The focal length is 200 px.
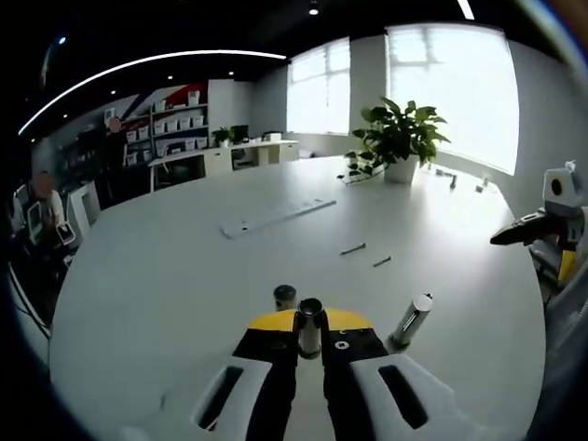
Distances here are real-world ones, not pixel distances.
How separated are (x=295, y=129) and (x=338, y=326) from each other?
4430mm

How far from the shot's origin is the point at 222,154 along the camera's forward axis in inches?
102.74

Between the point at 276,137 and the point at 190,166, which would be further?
the point at 190,166

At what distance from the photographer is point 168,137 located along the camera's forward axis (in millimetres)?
4021

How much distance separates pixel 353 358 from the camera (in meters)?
0.058

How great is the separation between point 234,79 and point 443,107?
5.309 meters

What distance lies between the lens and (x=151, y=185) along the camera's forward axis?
2336 mm

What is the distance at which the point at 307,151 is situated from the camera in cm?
380.3

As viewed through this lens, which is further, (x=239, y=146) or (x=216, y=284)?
(x=239, y=146)

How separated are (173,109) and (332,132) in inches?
158.08

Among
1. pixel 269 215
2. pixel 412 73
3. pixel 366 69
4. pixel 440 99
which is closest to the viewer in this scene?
pixel 269 215

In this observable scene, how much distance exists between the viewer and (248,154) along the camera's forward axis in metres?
4.410

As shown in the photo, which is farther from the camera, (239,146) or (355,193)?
(239,146)

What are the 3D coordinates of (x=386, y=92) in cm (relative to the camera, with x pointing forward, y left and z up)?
(203.3, -120.9, 174.3)

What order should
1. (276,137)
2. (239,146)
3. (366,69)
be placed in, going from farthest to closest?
(276,137) > (239,146) > (366,69)

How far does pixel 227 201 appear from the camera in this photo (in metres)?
0.532

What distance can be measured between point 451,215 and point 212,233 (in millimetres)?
615

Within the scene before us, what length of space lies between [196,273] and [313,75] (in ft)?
13.652

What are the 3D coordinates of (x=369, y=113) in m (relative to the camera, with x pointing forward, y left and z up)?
(0.686, -0.304, 0.443)

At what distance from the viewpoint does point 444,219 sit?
0.413 m

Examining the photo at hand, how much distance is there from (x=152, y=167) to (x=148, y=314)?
9.657ft

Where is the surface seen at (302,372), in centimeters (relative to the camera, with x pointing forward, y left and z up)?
(13.9, -0.5, -13.7)

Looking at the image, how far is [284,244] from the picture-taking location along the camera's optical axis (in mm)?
334
